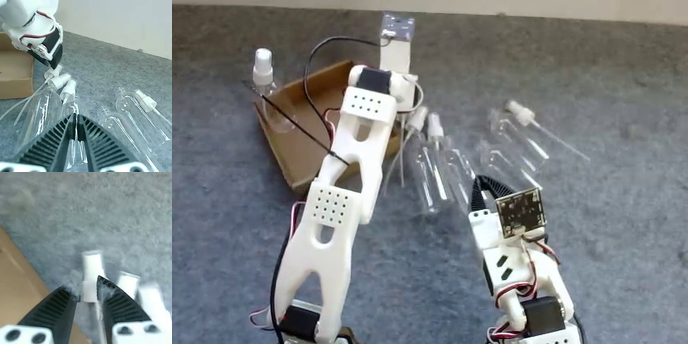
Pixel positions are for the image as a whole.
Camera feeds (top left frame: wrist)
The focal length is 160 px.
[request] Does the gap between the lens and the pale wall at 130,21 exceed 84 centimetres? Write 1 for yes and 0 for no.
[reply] 0
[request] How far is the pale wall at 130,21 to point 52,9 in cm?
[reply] 25.3 centimetres
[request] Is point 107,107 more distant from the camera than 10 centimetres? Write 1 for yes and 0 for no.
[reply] 1
